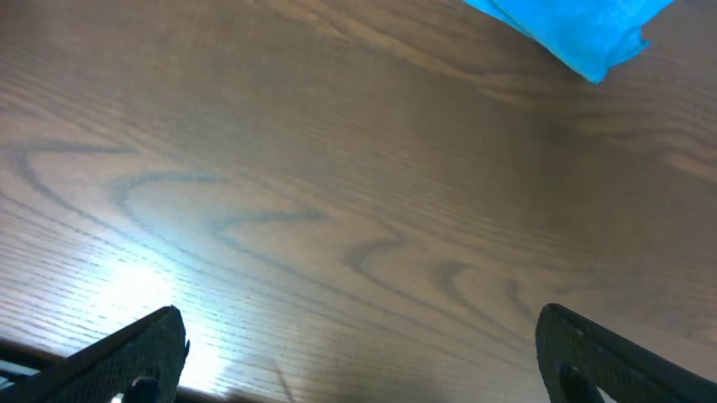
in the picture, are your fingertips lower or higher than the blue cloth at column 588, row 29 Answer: lower
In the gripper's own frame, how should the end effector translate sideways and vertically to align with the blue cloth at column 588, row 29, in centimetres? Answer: right 23.3; up 7.7
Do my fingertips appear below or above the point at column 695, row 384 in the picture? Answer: above
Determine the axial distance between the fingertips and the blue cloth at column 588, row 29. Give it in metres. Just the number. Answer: 0.332
